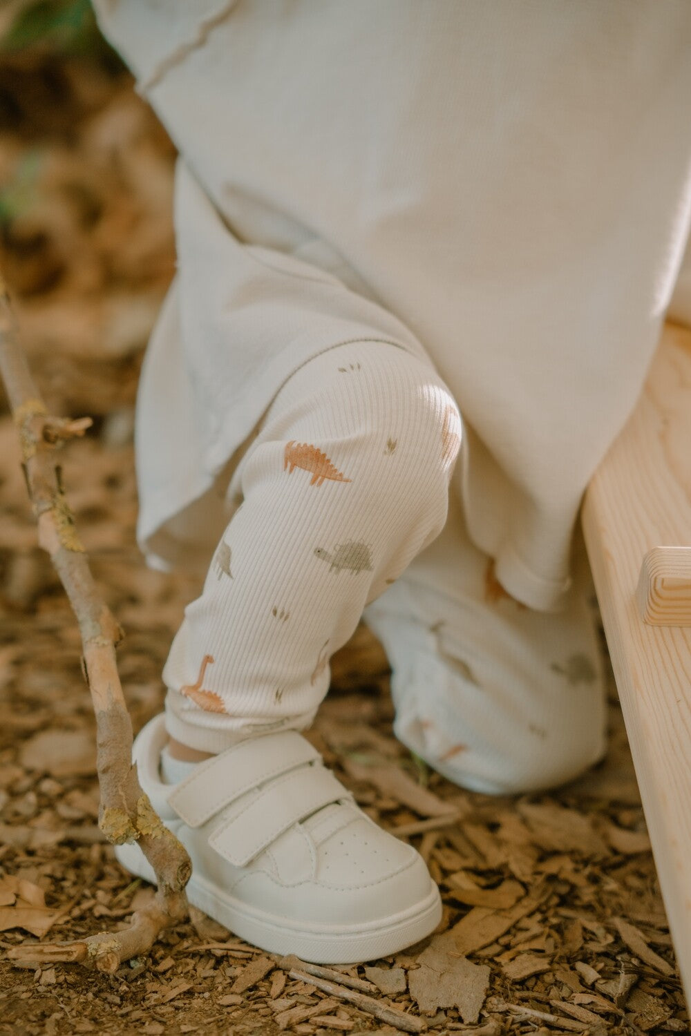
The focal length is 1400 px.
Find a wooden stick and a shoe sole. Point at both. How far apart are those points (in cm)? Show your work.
Wooden stick: at (363, 1002), depth ≈ 56.6 cm
Shoe sole: at (298, 938), depth ≈ 58.9 cm
Difference across the image ≈ 3.3 cm
Depth difference = 58.9 − 56.6 = 2.3 cm
Distance = √(difference across the image² + depth difference²) = √(3.3² + 2.3²) = 4.0 cm
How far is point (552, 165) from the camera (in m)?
0.68
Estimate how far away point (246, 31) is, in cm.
69.8
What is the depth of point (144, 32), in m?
0.72
